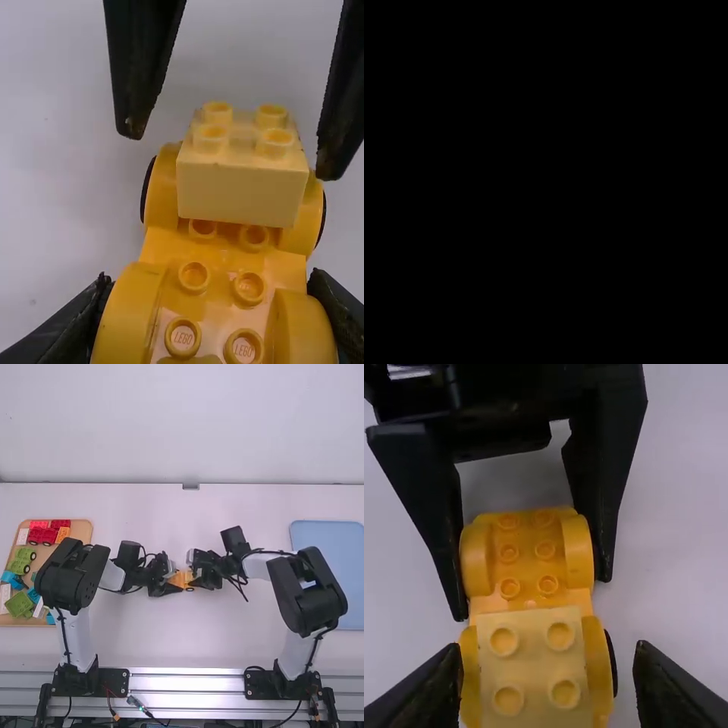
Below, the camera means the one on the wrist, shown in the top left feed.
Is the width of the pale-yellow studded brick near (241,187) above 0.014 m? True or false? True
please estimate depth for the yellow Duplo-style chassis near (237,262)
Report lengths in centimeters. Approx. 9.1 cm
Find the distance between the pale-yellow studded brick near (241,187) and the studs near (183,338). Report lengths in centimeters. Approx. 4.2 cm
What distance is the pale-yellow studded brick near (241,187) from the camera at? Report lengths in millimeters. Approx. 78 mm
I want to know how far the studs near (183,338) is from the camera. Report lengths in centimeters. Approx. 7.7 cm
